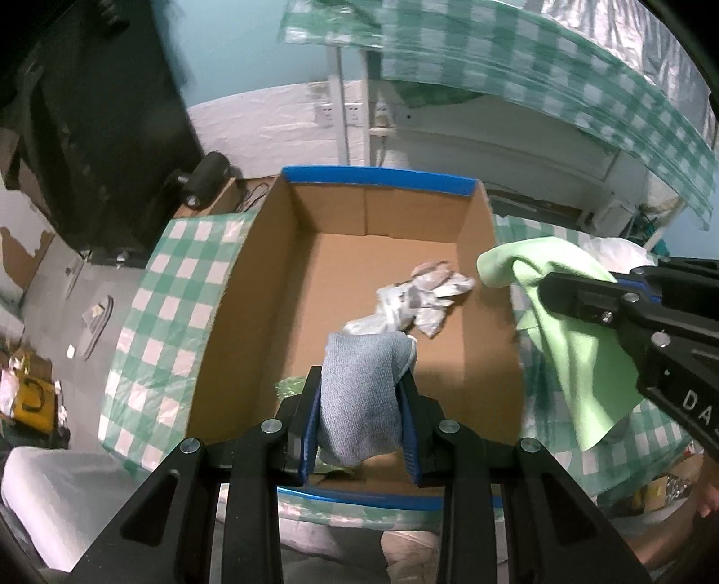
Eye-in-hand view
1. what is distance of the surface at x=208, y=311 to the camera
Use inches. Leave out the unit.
13
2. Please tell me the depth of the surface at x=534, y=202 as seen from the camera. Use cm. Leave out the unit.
87
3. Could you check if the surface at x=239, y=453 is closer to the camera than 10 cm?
yes
